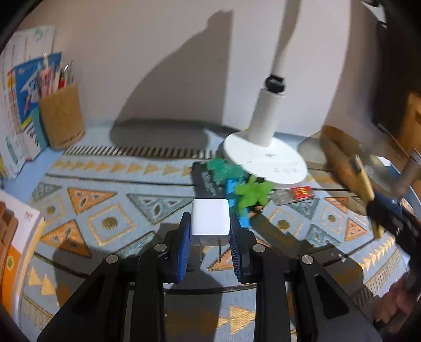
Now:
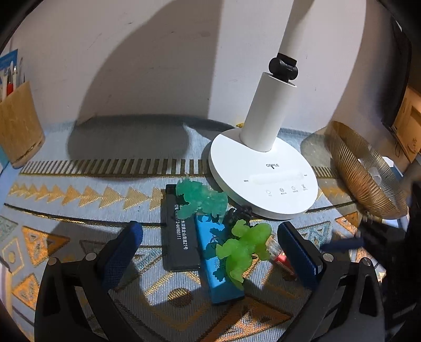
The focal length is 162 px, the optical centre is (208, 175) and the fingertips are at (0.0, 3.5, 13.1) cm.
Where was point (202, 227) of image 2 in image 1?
[229, 185]
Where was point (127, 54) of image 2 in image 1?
[161, 73]
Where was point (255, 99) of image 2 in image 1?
[256, 109]
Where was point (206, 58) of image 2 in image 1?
[220, 79]
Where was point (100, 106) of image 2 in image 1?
[137, 111]
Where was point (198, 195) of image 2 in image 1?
[223, 167]
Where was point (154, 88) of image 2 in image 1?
[182, 99]
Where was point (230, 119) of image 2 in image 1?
[239, 125]
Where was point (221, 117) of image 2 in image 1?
[232, 123]
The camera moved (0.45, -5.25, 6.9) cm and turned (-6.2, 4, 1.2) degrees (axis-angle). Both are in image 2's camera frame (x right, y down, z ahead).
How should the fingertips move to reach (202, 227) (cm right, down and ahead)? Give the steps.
In image 1: (229, 185)
Lens distortion: small
Without the rotation = (229, 185) rotated by (6.2, -4, -1.2) degrees = (218, 167)
Parallax in y = 167 - 227 = -60 px
Pixels from centre = 167 - 175 = -8 px
Depth = (focal length * move down - pixels from centre * move ahead) / parallax = (162 * (-5.25) - (-8) * 6.9) / (-60) = (-850.5 - (-55.2)) / (-60) = -795.3 / (-60) = 13.3 cm
Right of the camera ≈ -0.5 cm
Down from the camera ≈ 4.4 cm
Offset = (right, down, depth) - fingertips = (-0.5, 4.4, 13.3) - (0.0, 3.5, 13.1) = (-0.5, 0.9, 0.2) cm
Would the fingertips close on that exact spot? yes
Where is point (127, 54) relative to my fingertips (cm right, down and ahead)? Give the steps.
In image 1: (161, 73)
Lens distortion: too large to triangulate
Depth ≈ 15.5 cm
Right of the camera ≈ -11.2 cm
Down from the camera ≈ -16.7 cm
Offset = (right, down, depth) - fingertips = (-11.2, -16.7, 15.5) - (0.0, 3.5, 13.1) = (-11.2, -20.2, 2.4) cm
Would the fingertips close on that exact spot? no
